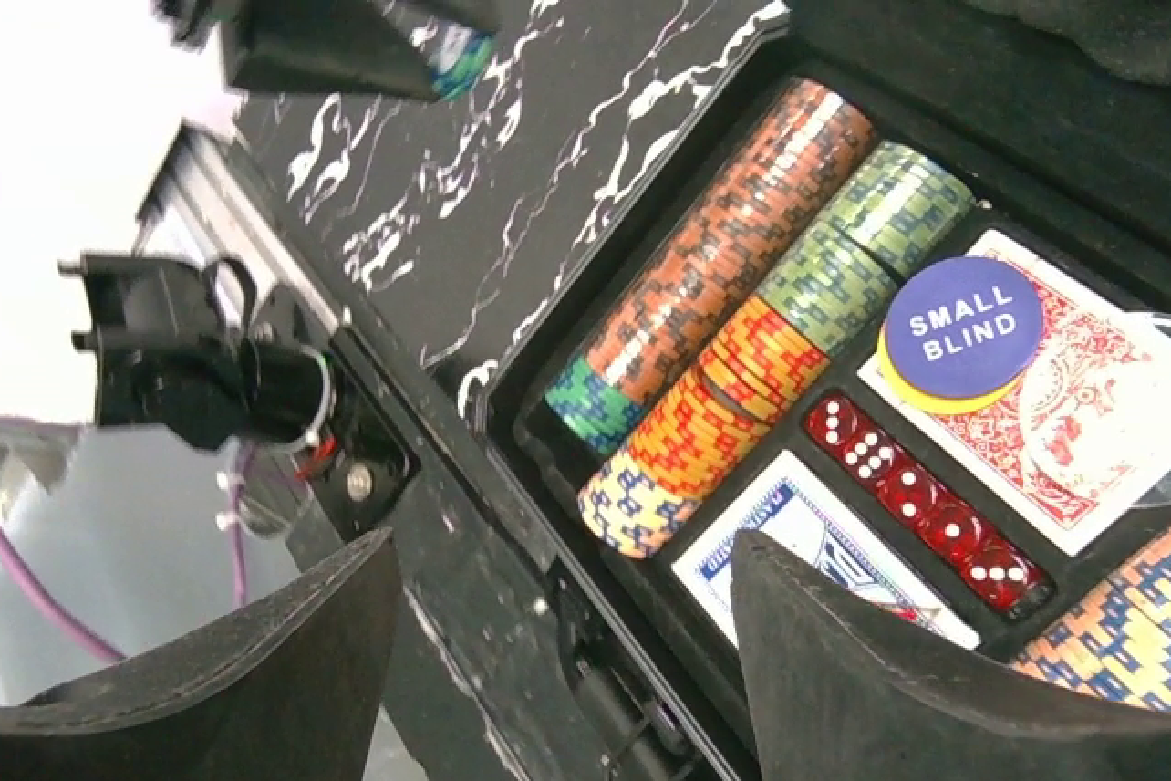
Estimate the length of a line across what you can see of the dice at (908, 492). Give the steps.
Actual span ~ 1.9 cm
Opposite edges: (886, 472), (931, 513)
Apparent span = sqrt((931 - 886)**2 + (513 - 472)**2) = 61 px
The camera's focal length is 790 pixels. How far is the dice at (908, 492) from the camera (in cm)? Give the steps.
Distance from the camera = focal length * actual span / apparent span = 790 * 1.9 / 61 = 24.6 cm
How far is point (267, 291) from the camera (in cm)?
55.7
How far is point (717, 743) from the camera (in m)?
0.27
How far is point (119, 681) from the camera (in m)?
0.08
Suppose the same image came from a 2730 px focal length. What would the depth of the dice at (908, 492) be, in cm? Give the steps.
Distance from the camera = focal length * actual span / apparent span = 2730 * 1.9 / 61 = 85.0 cm
